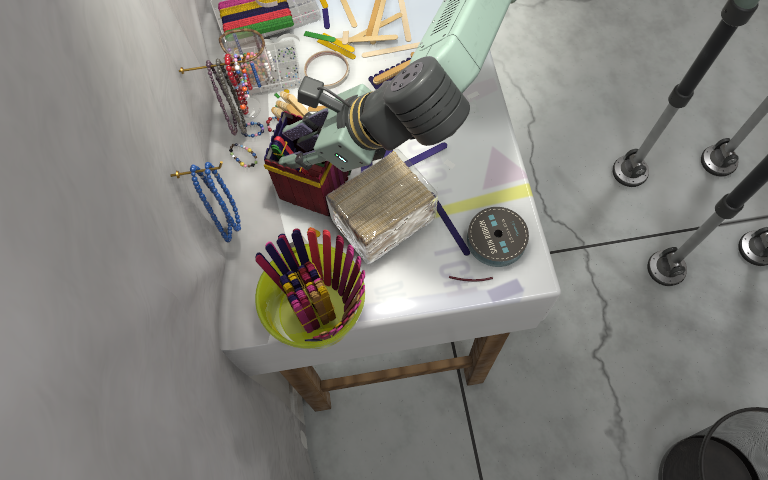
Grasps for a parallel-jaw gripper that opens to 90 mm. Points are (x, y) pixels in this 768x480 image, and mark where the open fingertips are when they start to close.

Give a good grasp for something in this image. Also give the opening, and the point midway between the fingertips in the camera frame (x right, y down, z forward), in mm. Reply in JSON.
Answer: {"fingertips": [[468, 222], [512, 266]], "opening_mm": 90, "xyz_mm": [150, 6, 882]}

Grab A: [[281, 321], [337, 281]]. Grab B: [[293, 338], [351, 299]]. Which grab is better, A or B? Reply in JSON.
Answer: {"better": "A", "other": "slips"}

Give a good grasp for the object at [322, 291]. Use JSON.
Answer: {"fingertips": [[286, 311], [335, 293]]}

